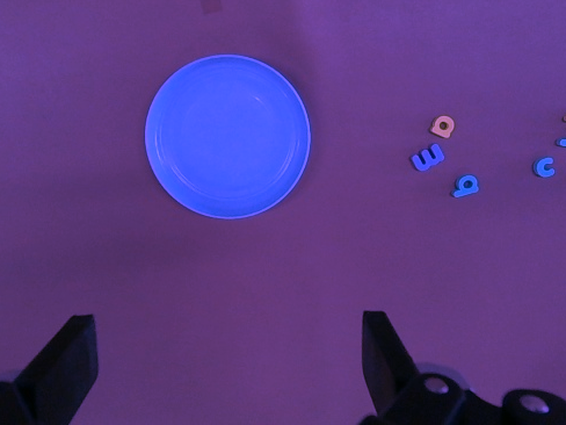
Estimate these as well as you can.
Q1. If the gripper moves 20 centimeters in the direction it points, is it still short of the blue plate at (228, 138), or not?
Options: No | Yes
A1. Yes

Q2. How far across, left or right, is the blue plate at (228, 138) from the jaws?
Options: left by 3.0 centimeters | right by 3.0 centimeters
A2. left by 3.0 centimeters

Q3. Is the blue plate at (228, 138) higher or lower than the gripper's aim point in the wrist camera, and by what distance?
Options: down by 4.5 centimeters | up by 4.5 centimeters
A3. up by 4.5 centimeters

